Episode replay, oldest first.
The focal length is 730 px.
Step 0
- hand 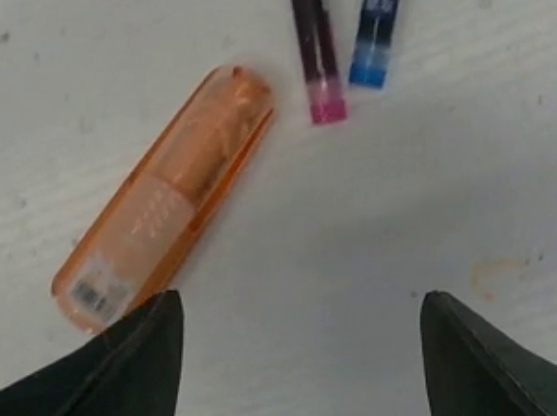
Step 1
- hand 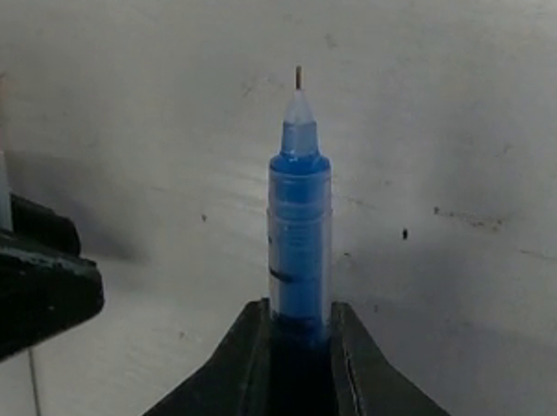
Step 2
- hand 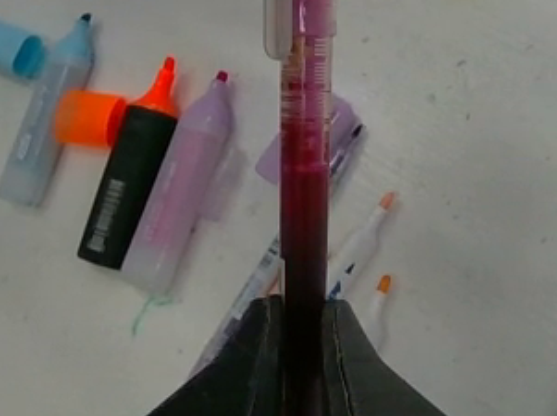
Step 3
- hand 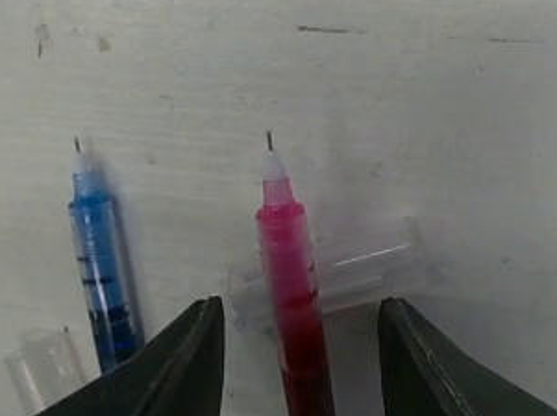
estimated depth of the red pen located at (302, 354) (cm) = 14.4
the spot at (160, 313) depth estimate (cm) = 16.8
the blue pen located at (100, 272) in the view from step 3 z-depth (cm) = 16.2
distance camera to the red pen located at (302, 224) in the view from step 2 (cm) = 13.8
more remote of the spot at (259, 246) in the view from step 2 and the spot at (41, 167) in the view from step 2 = spot at (41, 167) in the view from step 2
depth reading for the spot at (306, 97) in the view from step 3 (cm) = 14.6
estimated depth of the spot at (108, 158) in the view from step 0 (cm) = 21.1
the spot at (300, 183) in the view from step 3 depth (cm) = 15.0
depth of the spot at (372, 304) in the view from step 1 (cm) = 15.6
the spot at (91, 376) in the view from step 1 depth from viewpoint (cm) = 18.8
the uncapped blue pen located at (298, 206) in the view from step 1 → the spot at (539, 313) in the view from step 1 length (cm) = 6.5
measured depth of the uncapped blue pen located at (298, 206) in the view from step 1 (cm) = 10.6
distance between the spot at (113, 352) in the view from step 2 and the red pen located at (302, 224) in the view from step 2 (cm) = 20.5
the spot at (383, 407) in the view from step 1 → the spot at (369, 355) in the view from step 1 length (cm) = 2.0
